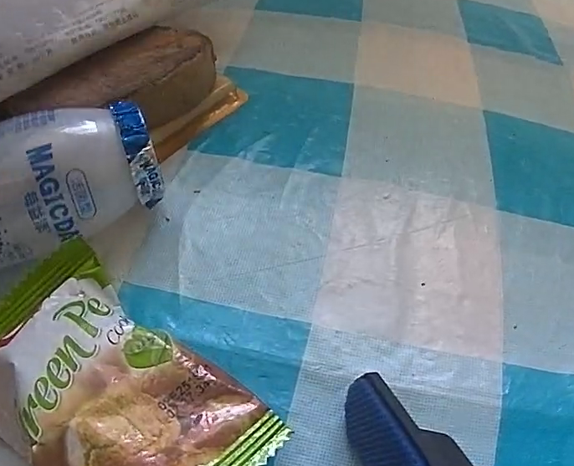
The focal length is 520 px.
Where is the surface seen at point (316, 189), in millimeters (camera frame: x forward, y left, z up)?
(170, -10, 14)

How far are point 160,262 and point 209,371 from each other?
1.82 inches

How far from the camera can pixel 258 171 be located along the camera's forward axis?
174 mm

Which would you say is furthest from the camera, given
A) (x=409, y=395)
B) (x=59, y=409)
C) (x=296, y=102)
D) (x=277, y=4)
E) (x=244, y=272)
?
(x=277, y=4)

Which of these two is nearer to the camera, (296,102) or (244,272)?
(244,272)

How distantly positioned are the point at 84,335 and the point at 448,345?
95 mm

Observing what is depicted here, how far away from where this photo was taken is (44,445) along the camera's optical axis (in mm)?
93

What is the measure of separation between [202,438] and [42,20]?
0.384 feet

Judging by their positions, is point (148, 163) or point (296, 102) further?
point (296, 102)

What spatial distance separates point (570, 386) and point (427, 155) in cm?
9.4

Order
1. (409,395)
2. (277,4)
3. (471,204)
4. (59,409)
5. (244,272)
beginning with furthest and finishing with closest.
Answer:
(277,4) → (471,204) → (244,272) → (409,395) → (59,409)

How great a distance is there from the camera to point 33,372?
0.10m

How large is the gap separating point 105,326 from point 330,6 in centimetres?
21.0

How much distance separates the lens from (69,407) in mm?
98

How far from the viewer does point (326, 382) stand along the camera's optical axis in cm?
12.8

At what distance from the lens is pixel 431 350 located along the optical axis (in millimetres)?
135

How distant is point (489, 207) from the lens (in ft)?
0.55

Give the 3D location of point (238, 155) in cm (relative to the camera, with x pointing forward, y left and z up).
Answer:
(17.9, 1.7, 2.7)

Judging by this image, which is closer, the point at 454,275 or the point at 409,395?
the point at 409,395

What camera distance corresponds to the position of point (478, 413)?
0.12 metres

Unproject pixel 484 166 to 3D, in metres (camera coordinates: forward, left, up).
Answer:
(0.181, -0.075, 0.024)

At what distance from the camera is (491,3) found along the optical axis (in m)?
0.27

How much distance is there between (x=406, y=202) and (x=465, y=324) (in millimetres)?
47
